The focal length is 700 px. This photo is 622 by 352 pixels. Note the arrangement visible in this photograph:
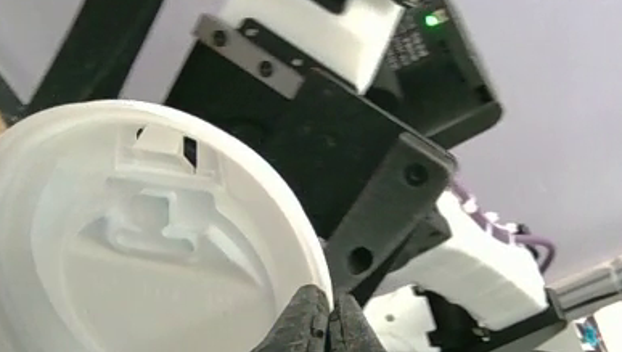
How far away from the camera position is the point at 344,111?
0.240m

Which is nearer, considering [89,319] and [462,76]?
[89,319]

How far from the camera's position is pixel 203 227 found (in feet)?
0.516

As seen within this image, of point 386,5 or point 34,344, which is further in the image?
point 386,5

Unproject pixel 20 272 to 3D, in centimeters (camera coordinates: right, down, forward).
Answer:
(-6.9, 2.3, 16.5)

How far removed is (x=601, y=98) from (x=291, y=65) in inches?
21.67

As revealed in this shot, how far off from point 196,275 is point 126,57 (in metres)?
0.106

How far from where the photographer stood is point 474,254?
0.460 metres

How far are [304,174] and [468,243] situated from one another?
9.28 inches

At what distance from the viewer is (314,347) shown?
10.6cm

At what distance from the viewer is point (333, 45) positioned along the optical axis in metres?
0.253

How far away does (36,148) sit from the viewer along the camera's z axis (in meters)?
0.153

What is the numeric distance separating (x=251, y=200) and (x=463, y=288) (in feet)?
1.216

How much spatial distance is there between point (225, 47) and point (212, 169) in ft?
0.365

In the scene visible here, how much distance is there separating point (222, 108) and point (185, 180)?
0.113 m

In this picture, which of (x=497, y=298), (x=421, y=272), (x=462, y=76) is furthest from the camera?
(x=497, y=298)

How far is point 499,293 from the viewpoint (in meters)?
0.506

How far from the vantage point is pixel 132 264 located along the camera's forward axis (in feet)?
0.538

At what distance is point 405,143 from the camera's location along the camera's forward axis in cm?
22.4

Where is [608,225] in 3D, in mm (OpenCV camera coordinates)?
(334, 56, 763)

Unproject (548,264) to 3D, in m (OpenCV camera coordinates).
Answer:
(0.268, 0.100, 0.767)

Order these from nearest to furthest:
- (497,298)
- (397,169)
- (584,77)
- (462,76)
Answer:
(397,169)
(462,76)
(497,298)
(584,77)

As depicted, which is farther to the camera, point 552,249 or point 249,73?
point 552,249
